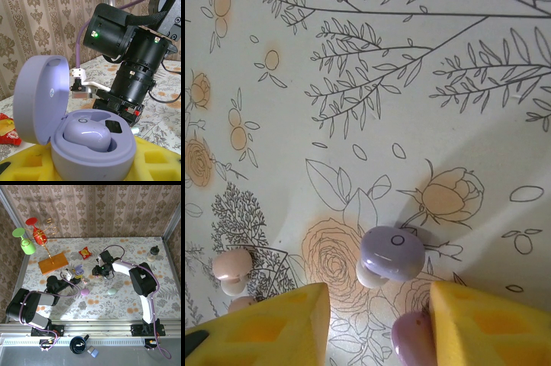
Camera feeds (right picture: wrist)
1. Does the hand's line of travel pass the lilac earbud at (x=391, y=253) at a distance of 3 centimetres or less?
yes
